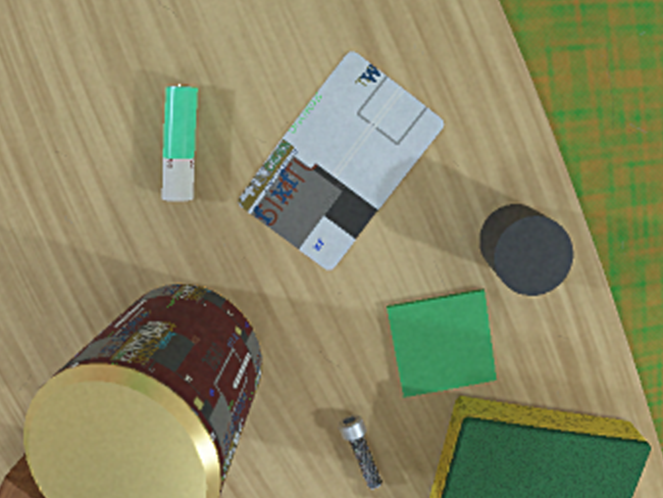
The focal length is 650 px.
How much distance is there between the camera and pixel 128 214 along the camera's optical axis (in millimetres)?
300

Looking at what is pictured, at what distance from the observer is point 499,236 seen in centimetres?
25.8

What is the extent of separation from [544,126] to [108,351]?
0.207 metres

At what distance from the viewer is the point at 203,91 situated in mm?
287

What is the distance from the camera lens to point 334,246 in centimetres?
29.7

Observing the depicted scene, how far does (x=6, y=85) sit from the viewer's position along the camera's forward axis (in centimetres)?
29.1

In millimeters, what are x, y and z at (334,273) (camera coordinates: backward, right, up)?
(-301, 1, -11)

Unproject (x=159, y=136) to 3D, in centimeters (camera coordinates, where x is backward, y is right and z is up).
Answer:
(-29.2, -8.0, 5.2)

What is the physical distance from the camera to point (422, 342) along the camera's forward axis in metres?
0.301

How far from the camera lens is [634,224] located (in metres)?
0.291

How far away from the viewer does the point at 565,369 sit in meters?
0.305

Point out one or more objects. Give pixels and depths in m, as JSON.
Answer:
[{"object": "can", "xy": [148, 418], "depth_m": 0.200}, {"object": "sponge", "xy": [532, 471], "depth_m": 0.285}, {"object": "cylinder", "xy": [526, 249], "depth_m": 0.257}, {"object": "tile", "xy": [442, 342], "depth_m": 0.301}, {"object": "bolt", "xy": [359, 448], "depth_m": 0.308}, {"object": "battery", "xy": [179, 144], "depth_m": 0.278}]
